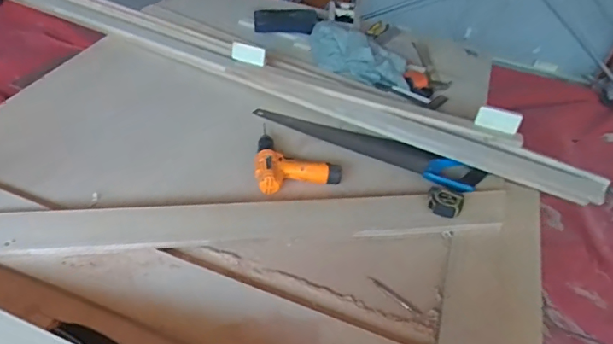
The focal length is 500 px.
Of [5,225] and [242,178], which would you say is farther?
[242,178]

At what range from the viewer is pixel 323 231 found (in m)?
1.01

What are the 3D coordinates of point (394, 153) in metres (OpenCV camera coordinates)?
(0.233, -0.050, 1.340)

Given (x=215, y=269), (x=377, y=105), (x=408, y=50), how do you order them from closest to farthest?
1. (x=215, y=269)
2. (x=377, y=105)
3. (x=408, y=50)

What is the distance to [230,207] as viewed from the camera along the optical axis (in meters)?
1.01

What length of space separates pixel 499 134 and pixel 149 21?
1.15 metres

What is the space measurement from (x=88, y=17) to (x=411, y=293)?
136.4 cm

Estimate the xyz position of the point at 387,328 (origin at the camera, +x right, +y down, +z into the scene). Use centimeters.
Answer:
(14.6, 28.4, 91.5)

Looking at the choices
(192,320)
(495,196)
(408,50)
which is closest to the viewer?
(192,320)

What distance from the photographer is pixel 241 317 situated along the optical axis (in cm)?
86.1

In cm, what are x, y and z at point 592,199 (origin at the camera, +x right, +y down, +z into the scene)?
(64.1, 6.2, 116.6)

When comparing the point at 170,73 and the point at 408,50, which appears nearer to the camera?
the point at 170,73

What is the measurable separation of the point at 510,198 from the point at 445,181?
16.5cm

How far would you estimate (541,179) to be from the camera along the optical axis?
3.980 feet

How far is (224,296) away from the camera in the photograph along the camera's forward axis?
885mm

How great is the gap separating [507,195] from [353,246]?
439mm

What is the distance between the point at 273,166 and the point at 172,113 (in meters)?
0.44

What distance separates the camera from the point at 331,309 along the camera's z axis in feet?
3.06

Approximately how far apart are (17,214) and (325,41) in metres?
0.99

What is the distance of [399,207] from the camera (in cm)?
108.4

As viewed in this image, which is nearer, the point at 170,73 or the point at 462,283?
the point at 462,283

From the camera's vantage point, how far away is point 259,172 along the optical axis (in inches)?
44.59

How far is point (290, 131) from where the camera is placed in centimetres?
131.0
